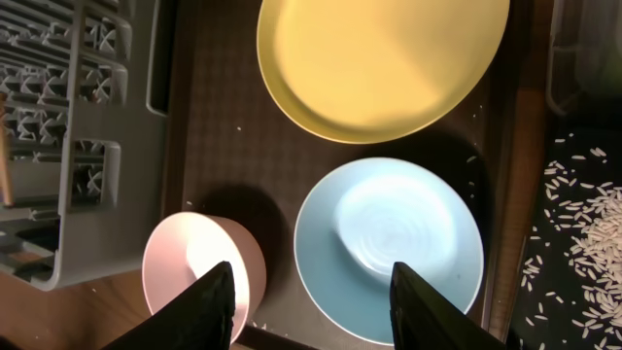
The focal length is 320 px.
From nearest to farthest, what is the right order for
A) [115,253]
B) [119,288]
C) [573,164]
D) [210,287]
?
[210,287] < [573,164] < [115,253] < [119,288]

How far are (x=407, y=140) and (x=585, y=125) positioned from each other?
0.107m

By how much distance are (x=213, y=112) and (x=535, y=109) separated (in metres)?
0.266

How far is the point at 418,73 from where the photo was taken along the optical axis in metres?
0.232

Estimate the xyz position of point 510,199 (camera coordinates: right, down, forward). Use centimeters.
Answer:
(13.6, 1.8, 21.0)

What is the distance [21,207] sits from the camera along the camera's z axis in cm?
32.3

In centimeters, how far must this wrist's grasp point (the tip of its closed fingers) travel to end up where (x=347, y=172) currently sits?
12.9

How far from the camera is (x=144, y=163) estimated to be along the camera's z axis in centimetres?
31.2

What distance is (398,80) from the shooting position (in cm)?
23.8

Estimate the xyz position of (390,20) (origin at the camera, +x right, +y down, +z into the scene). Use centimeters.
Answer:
(6.3, -11.7, 24.1)

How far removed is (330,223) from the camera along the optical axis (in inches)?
9.74

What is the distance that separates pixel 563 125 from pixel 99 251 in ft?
1.237

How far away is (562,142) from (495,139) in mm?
38

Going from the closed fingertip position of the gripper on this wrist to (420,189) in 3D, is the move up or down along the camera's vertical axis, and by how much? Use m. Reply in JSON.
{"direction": "up", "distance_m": 0.024}

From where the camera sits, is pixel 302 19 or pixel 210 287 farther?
pixel 302 19

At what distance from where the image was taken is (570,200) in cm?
19.8

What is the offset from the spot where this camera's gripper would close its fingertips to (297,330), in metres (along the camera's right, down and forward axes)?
(-0.009, 0.102, 0.181)

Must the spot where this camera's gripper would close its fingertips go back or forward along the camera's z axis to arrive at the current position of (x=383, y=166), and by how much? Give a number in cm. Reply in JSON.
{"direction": "forward", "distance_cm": 11.5}

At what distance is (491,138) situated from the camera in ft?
0.705

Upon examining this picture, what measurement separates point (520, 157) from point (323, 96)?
150mm

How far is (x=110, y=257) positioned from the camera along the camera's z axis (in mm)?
295

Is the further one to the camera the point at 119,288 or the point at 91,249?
the point at 119,288

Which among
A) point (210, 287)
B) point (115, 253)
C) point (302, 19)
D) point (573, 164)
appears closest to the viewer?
point (210, 287)

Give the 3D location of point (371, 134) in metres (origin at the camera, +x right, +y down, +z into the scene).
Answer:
(0.049, -0.030, 0.242)

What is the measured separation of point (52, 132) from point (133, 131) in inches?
7.48

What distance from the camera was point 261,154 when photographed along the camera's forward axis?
28.9 centimetres

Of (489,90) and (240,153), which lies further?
(240,153)
